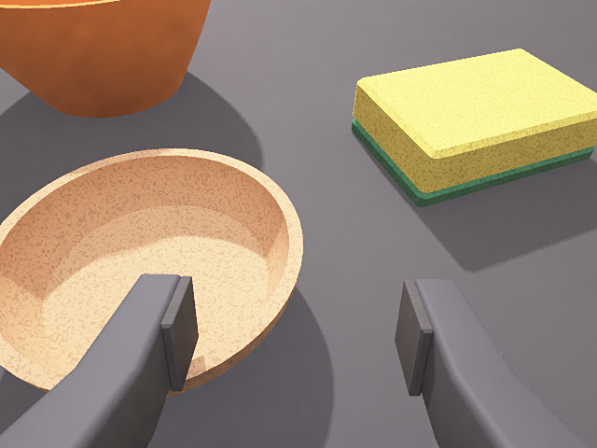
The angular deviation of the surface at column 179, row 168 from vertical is 14 degrees.
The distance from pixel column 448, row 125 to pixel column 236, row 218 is 8 cm.
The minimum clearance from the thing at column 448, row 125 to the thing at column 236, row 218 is 5 cm.
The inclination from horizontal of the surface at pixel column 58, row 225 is 67 degrees.
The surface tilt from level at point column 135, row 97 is 62 degrees.
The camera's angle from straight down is 44 degrees.
